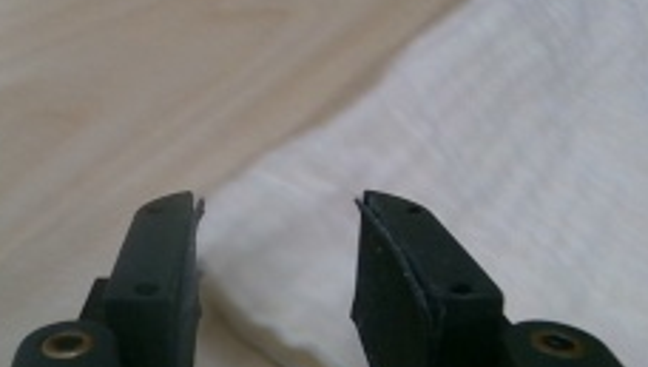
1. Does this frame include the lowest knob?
No
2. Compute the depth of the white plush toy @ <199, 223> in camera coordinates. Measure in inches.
Not in view
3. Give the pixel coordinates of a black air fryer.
No black air fryer in this image
